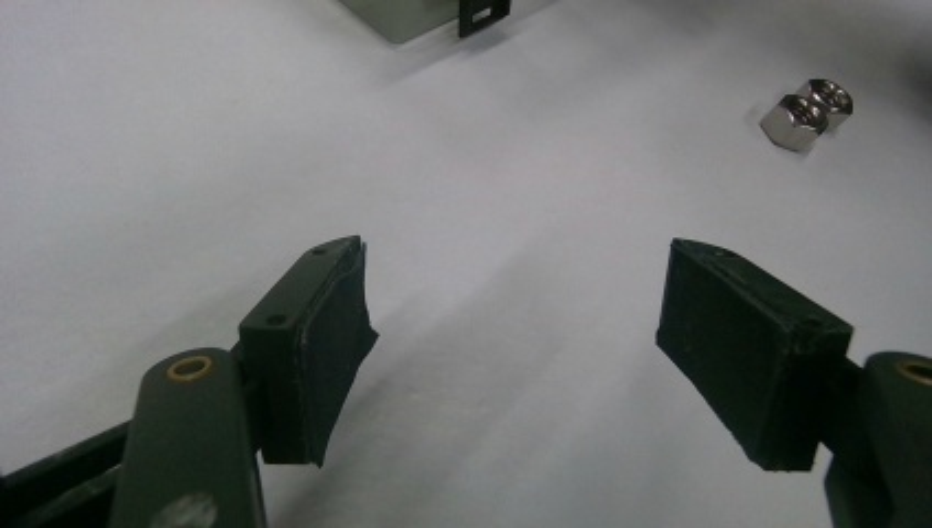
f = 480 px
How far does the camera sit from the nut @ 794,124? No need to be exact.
19 centimeters.
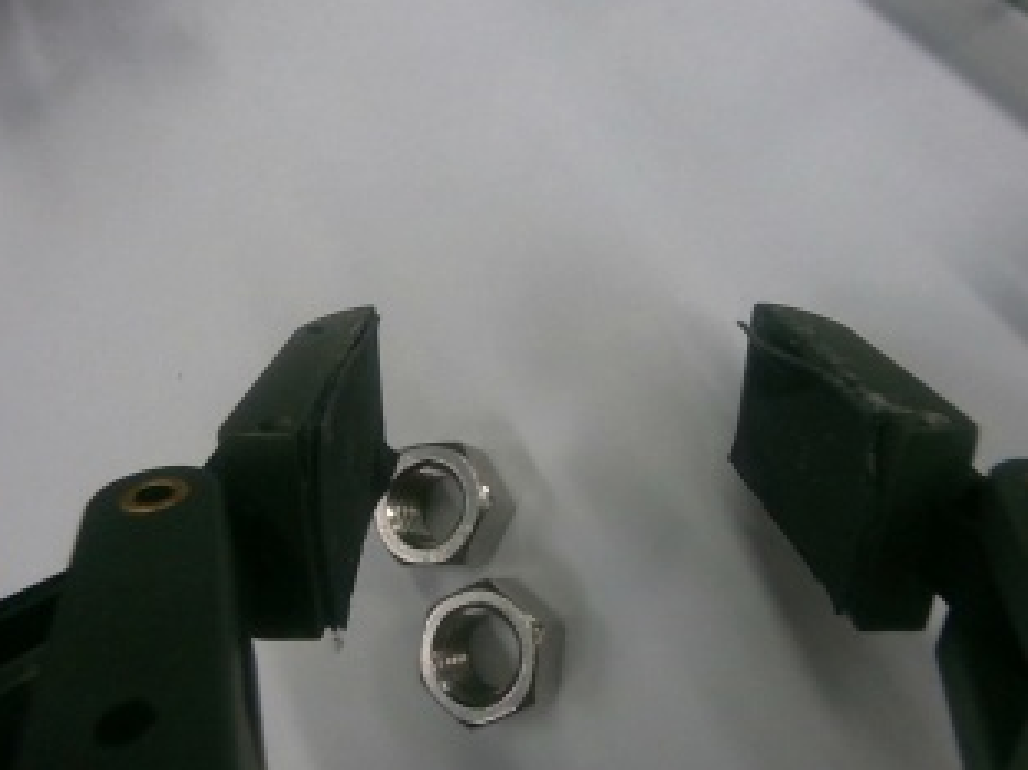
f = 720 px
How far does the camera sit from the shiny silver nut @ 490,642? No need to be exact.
12 centimeters.
